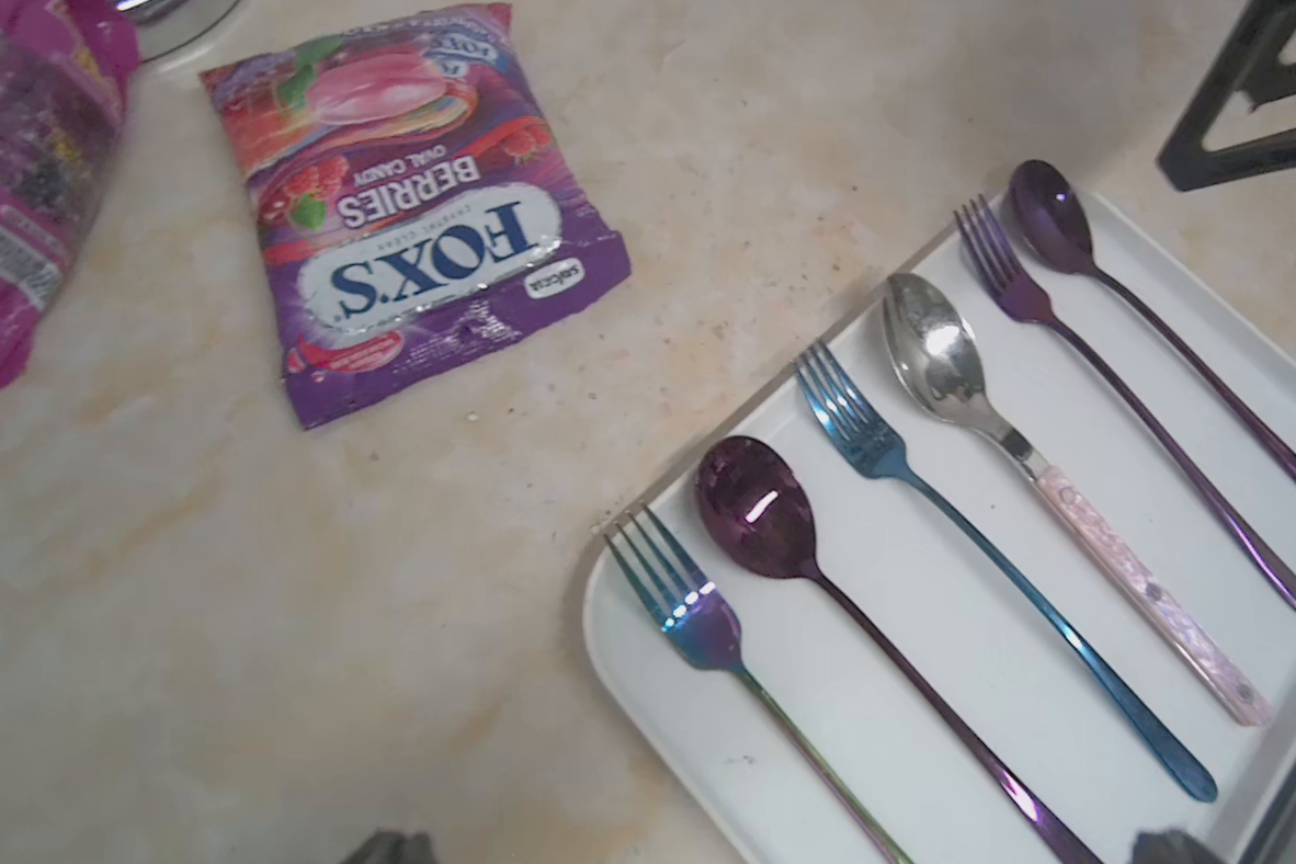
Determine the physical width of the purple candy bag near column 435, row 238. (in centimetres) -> 11 cm
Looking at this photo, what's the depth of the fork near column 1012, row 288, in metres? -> 0.33 m
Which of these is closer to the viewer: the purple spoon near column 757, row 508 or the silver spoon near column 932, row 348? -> The purple spoon
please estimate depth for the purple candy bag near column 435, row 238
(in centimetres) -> 27 cm
